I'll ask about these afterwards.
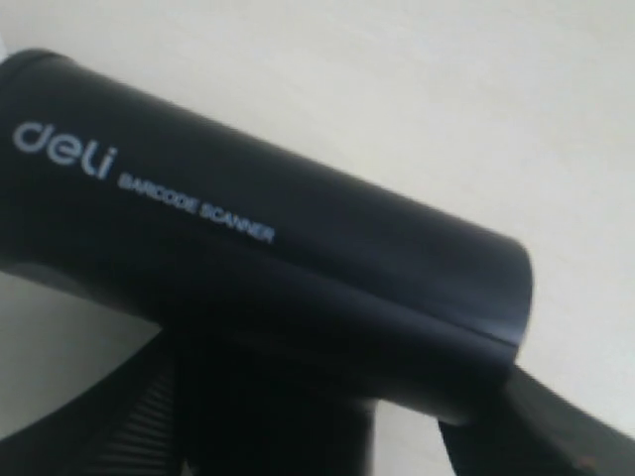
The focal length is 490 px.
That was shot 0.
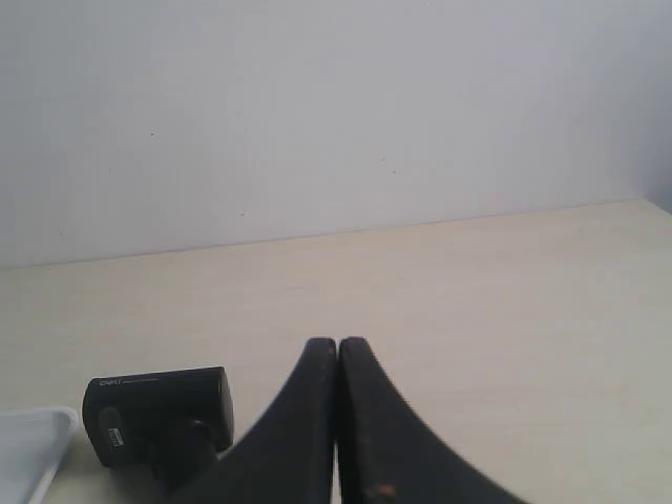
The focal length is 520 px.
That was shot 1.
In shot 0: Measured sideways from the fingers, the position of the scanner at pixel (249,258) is 0.01 m to the left.
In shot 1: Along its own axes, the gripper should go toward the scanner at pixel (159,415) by 0.12 m to the left and 0.17 m down.
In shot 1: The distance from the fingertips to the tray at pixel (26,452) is 0.39 m.
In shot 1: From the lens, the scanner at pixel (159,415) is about 0.35 m away.
